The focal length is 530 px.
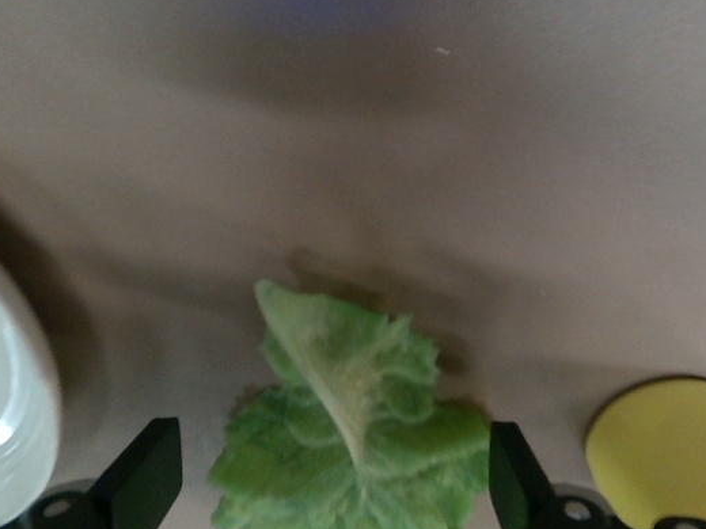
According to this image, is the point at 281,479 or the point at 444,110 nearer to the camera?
the point at 444,110

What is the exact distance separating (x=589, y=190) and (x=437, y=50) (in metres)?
0.06

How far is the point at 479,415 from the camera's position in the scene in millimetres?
200

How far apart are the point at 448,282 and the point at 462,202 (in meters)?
0.03

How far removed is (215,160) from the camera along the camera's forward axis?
0.530ft

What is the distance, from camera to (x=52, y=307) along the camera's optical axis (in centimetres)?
19.3

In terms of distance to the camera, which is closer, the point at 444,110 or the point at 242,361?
the point at 444,110

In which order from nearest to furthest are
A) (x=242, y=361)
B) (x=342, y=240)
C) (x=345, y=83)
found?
1. (x=345, y=83)
2. (x=342, y=240)
3. (x=242, y=361)

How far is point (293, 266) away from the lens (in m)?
0.18

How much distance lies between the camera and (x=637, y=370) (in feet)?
0.63

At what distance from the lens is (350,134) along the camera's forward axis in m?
0.15

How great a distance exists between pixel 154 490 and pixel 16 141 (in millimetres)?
112

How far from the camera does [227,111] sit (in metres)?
0.15

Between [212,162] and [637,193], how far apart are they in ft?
0.43

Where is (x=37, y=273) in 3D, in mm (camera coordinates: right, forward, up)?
(-109, 186, -3)

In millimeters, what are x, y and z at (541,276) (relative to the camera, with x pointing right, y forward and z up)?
(63, 173, -4)

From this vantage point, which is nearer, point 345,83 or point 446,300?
point 345,83

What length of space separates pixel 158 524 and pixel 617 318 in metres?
0.16

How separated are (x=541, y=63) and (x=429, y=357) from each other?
10.0 centimetres

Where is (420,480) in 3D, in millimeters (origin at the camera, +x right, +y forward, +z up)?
(26, 203, -83)

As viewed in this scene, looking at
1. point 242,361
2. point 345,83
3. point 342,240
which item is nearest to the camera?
point 345,83

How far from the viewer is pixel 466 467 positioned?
0.20m

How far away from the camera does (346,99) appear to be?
0.490 ft
